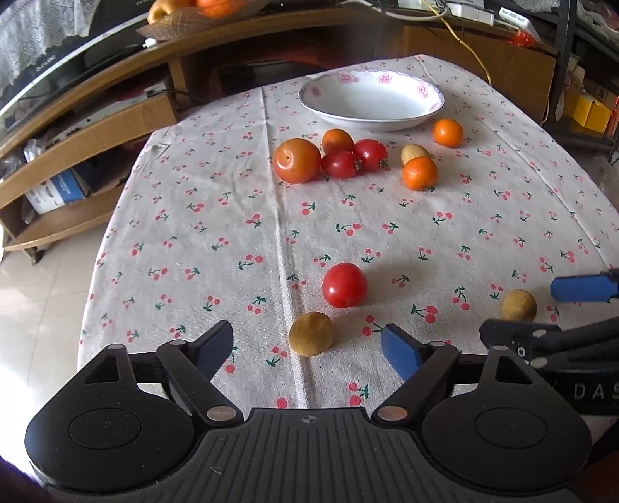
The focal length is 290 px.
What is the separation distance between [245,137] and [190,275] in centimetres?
20.2

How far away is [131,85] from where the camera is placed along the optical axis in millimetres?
405

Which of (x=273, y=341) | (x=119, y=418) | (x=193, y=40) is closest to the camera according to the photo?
(x=119, y=418)

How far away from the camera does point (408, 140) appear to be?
29.6 cm

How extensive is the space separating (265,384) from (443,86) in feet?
1.64

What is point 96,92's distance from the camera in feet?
1.08

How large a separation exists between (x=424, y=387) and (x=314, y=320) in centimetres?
9.6

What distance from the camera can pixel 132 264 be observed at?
0.23 metres

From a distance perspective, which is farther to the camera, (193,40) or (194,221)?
(193,40)

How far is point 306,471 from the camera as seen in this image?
0.04 meters

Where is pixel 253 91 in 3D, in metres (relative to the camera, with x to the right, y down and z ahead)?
(-0.092, -0.286, 0.423)

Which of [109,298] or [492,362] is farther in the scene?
[109,298]

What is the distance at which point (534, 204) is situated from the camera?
8.65 inches

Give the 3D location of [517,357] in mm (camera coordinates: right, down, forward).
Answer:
(71, 33, 76)

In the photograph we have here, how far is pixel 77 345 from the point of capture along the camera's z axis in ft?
1.57

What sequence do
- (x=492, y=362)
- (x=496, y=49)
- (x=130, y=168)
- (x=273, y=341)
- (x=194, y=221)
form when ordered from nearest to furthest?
1. (x=492, y=362)
2. (x=273, y=341)
3. (x=194, y=221)
4. (x=496, y=49)
5. (x=130, y=168)

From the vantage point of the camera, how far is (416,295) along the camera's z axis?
187mm

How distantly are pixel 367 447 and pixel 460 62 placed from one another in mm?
639

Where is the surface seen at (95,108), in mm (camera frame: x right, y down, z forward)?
(-420, -300, 396)

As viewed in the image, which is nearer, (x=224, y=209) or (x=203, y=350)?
(x=203, y=350)

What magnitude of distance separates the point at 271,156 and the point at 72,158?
0.43 m

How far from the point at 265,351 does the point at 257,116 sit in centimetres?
32.8

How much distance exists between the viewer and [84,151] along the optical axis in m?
0.39
